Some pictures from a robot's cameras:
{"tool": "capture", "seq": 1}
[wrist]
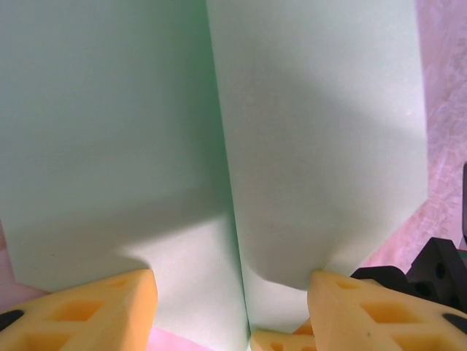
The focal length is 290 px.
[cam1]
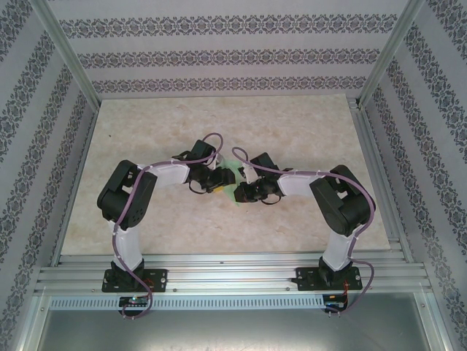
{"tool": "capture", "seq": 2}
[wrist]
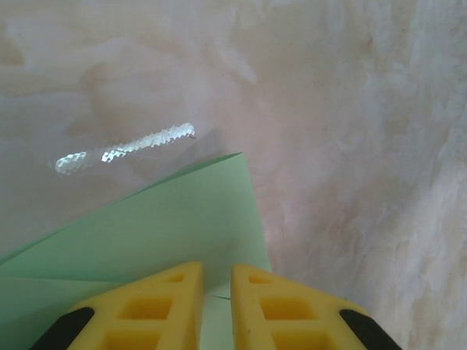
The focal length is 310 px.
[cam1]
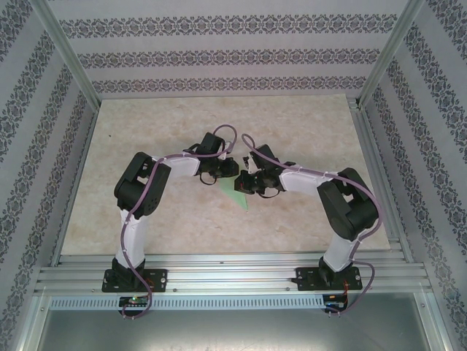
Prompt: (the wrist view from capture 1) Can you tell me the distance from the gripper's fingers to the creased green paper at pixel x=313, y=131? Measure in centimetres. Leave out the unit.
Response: 5.4

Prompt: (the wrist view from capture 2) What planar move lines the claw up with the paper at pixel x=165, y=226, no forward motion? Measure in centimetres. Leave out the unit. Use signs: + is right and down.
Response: [-1.5, -1.8]

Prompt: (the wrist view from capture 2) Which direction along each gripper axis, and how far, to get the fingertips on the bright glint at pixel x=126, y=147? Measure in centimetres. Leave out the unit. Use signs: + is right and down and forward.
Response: [-2.4, -4.1, 0.5]

